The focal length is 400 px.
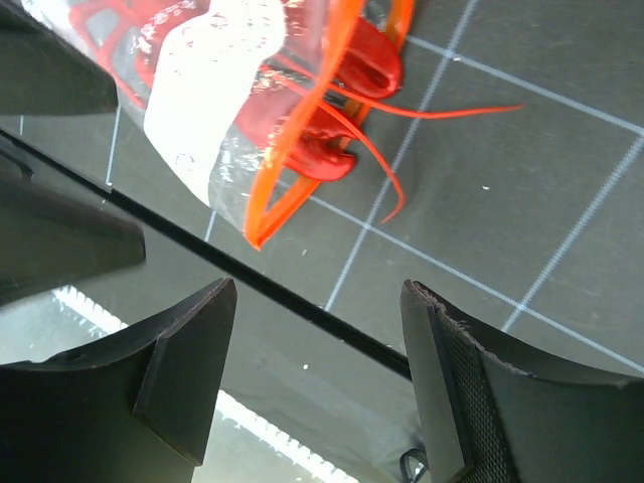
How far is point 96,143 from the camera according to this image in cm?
32.0

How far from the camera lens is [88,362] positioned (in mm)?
66

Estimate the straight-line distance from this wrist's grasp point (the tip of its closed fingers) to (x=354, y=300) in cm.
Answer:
12.7

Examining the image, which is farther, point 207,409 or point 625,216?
point 625,216

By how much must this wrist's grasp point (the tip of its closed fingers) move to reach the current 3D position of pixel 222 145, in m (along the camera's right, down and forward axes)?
(-0.048, -0.066, 0.047)

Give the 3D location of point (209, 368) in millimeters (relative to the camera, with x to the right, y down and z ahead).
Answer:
(-34, 38, 118)

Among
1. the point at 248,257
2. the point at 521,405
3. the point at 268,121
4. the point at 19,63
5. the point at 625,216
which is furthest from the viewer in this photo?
the point at 248,257

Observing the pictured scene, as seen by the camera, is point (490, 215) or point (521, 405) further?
point (490, 215)

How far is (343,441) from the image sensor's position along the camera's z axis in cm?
30.5

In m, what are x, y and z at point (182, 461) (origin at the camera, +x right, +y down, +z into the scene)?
(-0.035, 0.054, 0.096)

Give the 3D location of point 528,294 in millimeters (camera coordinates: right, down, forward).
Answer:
(120, 31, 229)

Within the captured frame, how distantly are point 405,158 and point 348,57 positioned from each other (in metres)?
0.065

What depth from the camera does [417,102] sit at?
0.223 metres

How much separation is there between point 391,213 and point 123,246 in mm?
178

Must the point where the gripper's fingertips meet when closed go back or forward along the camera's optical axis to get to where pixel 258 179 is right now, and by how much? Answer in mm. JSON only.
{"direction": "forward", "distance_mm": 42}

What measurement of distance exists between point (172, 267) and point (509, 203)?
9.99 inches

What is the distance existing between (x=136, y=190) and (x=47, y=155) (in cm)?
10.2

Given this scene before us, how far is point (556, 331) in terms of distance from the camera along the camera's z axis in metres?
0.229

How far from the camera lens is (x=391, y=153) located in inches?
9.29

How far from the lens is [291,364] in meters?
0.304

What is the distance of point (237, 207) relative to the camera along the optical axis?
8.32 inches

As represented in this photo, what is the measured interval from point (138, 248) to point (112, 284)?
11.62 inches

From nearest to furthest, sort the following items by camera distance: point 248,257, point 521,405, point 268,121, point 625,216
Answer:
point 521,405, point 268,121, point 625,216, point 248,257

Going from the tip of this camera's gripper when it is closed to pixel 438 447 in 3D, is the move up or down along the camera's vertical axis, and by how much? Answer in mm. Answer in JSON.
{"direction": "down", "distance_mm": 36}

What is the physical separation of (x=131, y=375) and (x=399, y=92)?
0.205 meters

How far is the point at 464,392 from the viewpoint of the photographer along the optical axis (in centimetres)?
8.4

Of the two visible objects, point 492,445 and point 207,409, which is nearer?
point 492,445
